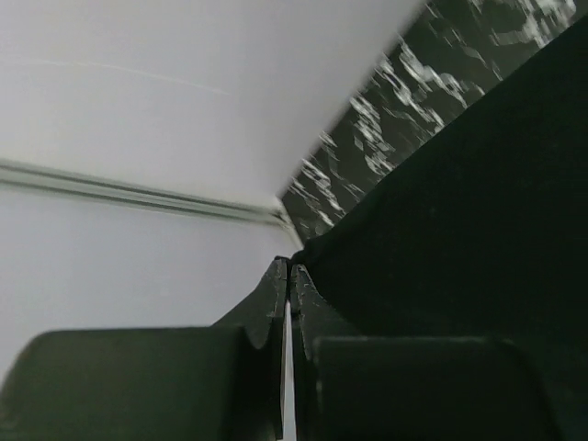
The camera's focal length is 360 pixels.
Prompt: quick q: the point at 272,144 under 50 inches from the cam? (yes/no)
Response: yes

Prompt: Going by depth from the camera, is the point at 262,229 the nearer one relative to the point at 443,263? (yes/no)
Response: no

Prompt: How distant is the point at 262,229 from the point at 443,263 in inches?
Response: The distance is about 23.5 inches.

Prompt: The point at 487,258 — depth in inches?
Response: It's 8.3 inches away.

